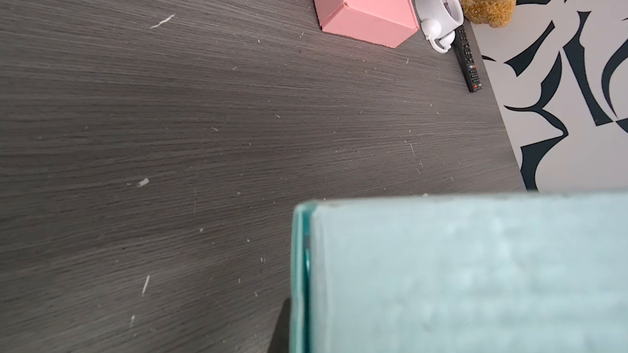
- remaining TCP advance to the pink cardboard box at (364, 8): 30.3 cm
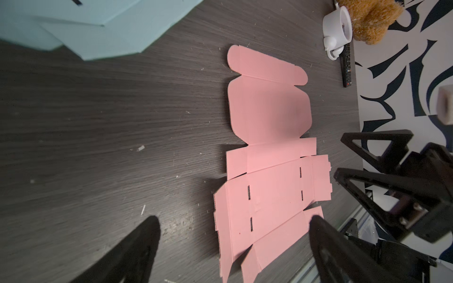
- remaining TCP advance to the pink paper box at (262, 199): 12.1 cm
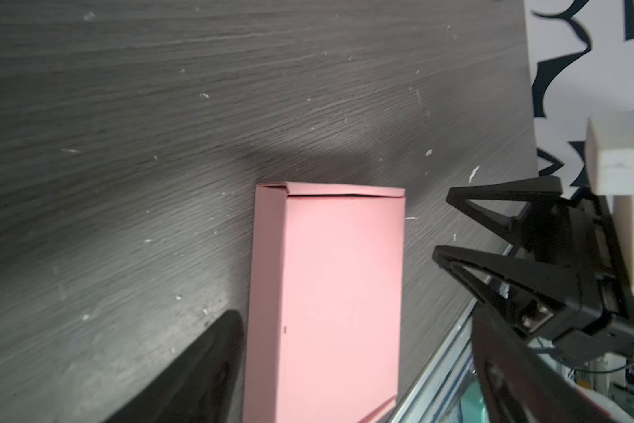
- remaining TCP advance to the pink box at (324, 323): 4.1 cm
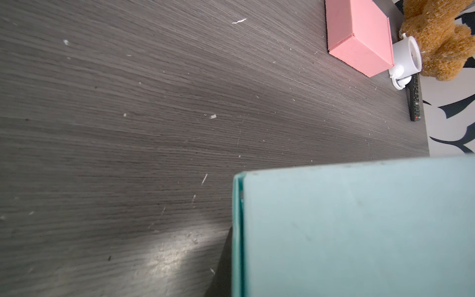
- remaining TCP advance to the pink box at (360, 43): 23.9 cm
